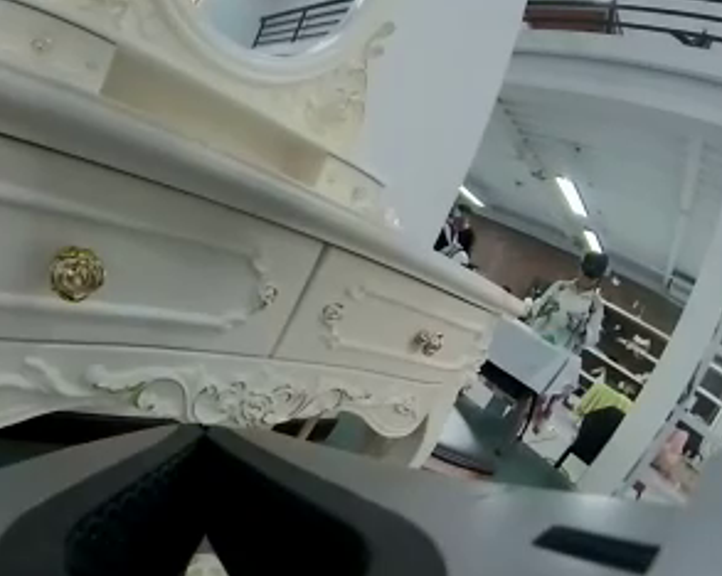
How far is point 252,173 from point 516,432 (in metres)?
2.835

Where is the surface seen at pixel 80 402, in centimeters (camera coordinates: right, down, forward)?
(-19.0, 9.0, 21.1)

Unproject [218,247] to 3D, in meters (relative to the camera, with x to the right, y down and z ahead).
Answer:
(-0.096, -0.027, 0.241)

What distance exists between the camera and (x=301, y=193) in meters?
0.254

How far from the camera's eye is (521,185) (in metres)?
5.075

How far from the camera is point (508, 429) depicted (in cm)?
263.2

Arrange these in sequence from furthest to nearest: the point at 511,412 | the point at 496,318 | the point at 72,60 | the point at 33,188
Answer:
the point at 511,412
the point at 496,318
the point at 72,60
the point at 33,188

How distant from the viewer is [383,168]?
2.947 feet

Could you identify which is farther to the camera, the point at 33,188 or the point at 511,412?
the point at 511,412

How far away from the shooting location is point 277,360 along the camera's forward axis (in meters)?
0.351

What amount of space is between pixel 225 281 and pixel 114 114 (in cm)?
15.2

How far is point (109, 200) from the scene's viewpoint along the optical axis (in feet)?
0.539

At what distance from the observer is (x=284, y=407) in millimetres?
379

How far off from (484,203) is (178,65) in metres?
5.708

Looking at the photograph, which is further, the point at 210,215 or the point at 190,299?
the point at 190,299

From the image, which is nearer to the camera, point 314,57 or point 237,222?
point 237,222

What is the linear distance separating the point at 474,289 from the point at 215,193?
36.5 cm

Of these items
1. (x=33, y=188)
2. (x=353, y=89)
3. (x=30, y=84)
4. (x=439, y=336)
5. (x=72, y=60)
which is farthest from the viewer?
(x=353, y=89)

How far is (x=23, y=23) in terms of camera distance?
8.84 inches

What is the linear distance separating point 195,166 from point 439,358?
423mm

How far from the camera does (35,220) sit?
0.136 metres

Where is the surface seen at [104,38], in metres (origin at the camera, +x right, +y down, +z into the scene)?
(-0.271, -0.295, 0.300)

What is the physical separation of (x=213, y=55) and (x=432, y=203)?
2.572ft
